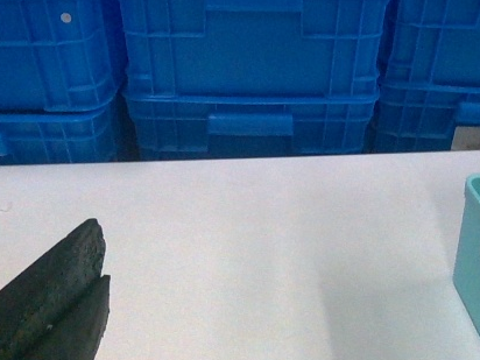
TCP advance needed to reach the crate seen at (x=267, y=28) = 42.7 centimetres
